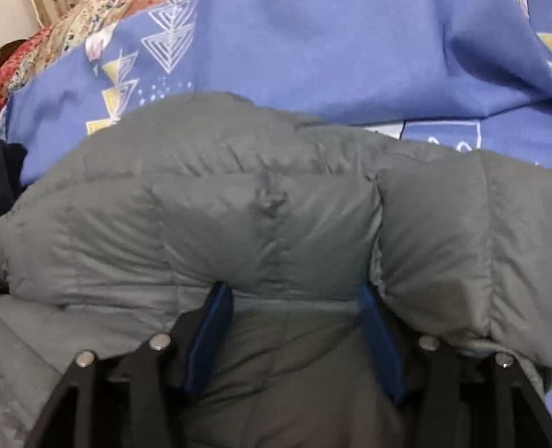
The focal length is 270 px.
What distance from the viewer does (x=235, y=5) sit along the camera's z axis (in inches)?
7.84

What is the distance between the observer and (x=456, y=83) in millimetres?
157

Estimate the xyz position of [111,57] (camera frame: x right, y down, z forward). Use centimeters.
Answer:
(-21.7, -21.2, 25.3)

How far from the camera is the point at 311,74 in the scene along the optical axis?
189 mm

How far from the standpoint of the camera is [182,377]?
6.3cm

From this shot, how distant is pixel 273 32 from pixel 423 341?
0.807 ft

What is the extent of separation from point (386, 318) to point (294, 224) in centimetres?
4.8

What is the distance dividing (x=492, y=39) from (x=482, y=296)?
225mm

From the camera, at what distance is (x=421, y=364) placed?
0.061 meters

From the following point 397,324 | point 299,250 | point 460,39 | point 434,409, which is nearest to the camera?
point 434,409

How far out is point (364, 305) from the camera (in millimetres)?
101

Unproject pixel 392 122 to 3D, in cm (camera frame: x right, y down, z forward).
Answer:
(8.6, -7.7, 18.1)

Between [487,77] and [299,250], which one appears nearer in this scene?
[299,250]

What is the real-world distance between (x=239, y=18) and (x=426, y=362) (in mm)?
283

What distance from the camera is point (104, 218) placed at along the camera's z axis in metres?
0.108

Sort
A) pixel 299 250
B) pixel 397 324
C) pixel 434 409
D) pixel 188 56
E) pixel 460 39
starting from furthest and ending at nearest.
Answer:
1. pixel 188 56
2. pixel 460 39
3. pixel 299 250
4. pixel 397 324
5. pixel 434 409

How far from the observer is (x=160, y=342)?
0.072 meters

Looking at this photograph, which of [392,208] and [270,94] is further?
[270,94]

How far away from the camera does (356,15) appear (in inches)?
6.67

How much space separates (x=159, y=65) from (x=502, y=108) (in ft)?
1.107

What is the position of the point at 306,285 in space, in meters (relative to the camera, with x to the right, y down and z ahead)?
(0.013, 0.025, 0.110)

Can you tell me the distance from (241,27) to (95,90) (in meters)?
0.218
